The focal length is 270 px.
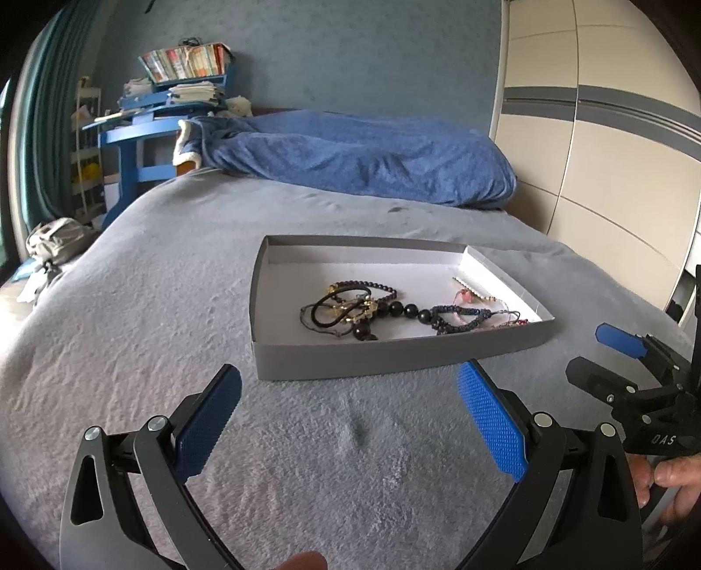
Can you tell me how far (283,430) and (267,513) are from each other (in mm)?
54

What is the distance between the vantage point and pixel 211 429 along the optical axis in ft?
0.251

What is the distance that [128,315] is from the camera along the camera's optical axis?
190mm

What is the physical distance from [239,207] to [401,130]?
0.890 m

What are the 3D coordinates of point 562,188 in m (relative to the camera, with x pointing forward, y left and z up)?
(1.134, -1.239, 0.594)

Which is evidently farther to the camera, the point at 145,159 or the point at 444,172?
the point at 145,159

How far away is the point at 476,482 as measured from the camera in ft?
0.386

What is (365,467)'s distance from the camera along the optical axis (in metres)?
0.127

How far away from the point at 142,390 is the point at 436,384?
0.216 metres

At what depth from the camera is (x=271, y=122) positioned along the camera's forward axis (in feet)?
3.421

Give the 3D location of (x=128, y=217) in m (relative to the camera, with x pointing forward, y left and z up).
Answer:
(0.382, 0.436, 0.142)

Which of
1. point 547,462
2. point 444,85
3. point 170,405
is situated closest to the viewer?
point 547,462

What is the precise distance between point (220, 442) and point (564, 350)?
34.5cm

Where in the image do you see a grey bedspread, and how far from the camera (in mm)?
(175,316), 210 mm

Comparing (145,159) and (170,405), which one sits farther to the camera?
(145,159)

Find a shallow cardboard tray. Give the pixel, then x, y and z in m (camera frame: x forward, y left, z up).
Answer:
(394, 355), at (0.182, -0.031, -0.046)

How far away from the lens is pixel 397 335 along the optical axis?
236 mm

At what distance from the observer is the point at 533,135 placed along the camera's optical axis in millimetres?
1271

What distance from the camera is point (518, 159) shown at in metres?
1.468
